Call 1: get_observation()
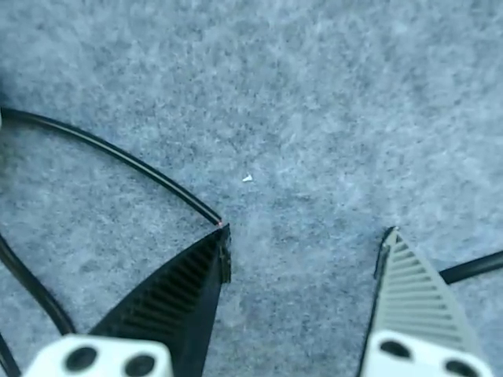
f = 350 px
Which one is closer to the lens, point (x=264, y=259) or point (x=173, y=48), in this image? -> Point (x=173, y=48).
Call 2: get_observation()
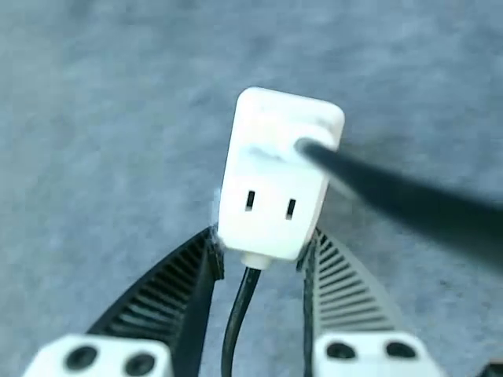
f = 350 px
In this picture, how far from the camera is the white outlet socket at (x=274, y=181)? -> 0.107 m.
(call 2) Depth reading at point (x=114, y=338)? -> 0.078 m.
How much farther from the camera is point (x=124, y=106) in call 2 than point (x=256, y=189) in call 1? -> 0.032 m.
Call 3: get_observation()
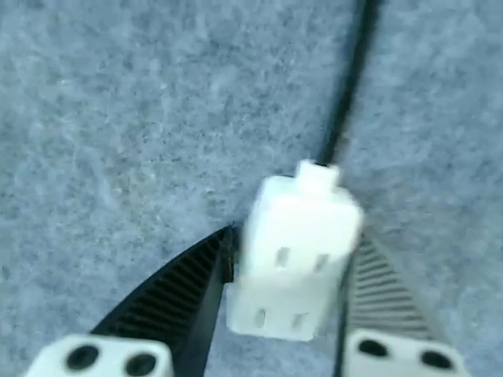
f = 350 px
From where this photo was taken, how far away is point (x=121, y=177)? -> 0.108 m.
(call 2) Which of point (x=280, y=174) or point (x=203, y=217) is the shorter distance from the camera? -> Point (x=280, y=174).
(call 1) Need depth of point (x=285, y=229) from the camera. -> 0.121 m.
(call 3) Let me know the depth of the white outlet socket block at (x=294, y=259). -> 0.103 m.
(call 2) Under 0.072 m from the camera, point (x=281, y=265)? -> Nope.
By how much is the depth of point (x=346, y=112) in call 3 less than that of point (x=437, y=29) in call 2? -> 0.021 m.
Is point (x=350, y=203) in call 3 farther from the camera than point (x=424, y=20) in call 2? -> Nope.
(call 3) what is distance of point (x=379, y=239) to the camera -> 0.117 m.
